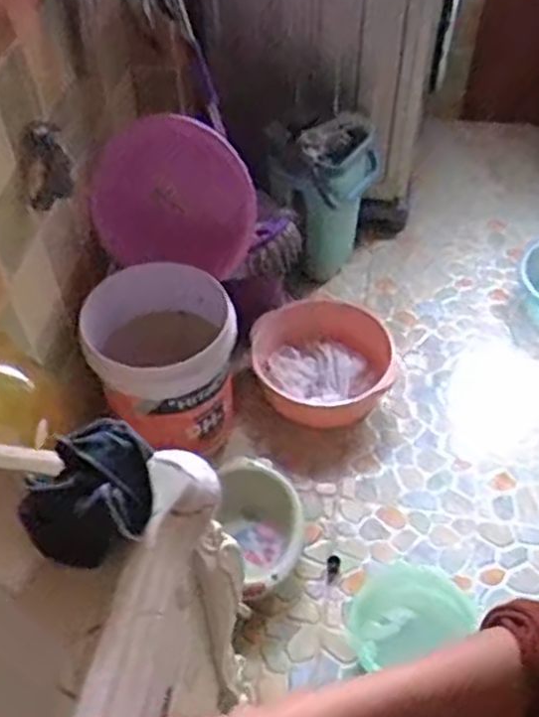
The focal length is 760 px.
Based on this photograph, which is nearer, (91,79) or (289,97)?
(91,79)

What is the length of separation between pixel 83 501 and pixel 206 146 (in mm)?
1066

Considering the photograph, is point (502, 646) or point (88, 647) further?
point (88, 647)

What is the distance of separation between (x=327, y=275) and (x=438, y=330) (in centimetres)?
36.0

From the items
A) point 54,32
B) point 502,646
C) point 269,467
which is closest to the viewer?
point 502,646

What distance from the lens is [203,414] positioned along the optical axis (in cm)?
156.5

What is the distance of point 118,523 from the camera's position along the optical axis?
641 mm

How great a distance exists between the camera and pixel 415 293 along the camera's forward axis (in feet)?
6.826

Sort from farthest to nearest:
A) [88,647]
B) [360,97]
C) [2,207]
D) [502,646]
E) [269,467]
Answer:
[360,97] > [269,467] > [2,207] > [88,647] > [502,646]

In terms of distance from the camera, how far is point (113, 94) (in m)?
1.536

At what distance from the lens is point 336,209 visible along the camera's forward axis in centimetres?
193.8

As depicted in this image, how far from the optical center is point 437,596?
1461 mm

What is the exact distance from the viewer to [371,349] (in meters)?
1.807

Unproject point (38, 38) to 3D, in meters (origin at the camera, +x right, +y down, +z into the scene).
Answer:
(-0.359, -0.496, 1.213)

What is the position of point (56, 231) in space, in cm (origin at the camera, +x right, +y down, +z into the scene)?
(-40.7, -24.0, 146.0)

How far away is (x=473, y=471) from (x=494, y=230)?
2.760ft

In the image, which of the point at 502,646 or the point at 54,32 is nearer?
the point at 502,646

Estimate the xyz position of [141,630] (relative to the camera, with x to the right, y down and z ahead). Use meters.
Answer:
(-0.110, 0.235, 0.634)

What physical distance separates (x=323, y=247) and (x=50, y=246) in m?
0.871

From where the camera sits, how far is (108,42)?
1.435 m

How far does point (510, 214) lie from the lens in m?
2.213

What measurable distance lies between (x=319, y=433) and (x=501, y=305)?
27.28 inches

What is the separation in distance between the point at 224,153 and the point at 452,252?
98.4 centimetres
